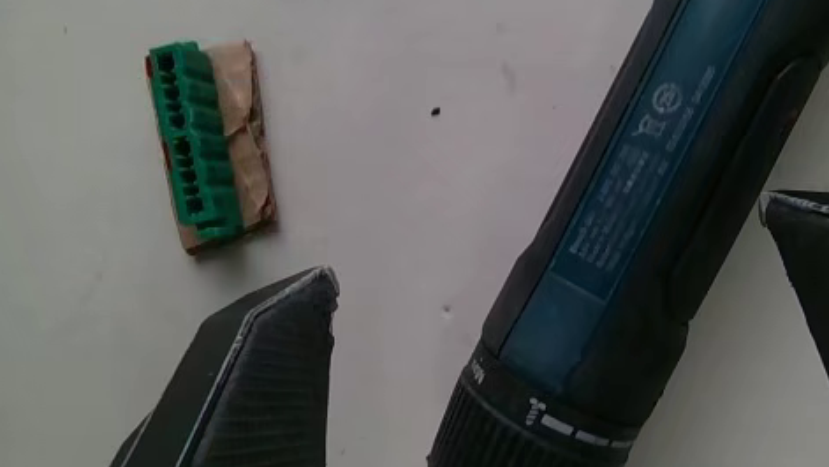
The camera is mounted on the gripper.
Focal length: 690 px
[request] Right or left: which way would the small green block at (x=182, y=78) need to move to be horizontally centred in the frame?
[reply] right
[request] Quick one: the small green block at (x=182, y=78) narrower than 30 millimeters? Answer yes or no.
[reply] yes
